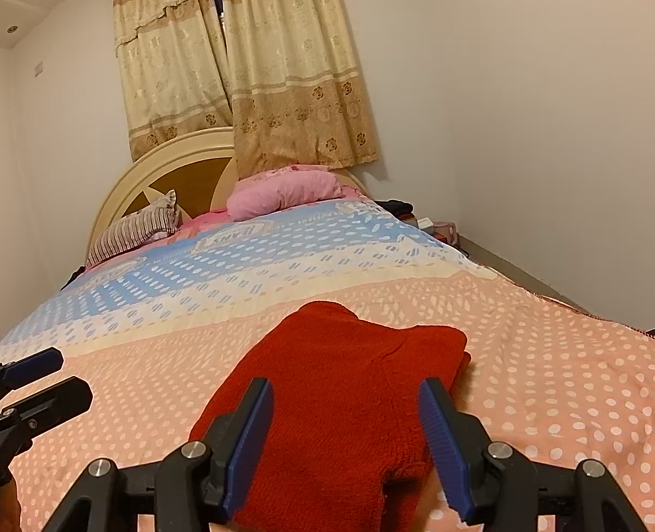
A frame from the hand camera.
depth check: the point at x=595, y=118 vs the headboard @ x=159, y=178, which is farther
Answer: headboard @ x=159, y=178
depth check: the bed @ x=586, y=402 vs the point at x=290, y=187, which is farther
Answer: point at x=290, y=187
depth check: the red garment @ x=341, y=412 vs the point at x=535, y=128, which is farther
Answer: point at x=535, y=128
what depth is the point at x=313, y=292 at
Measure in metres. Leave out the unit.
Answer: 0.585
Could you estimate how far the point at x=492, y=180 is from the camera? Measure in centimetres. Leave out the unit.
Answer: 164.4
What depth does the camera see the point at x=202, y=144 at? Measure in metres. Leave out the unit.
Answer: 1.843
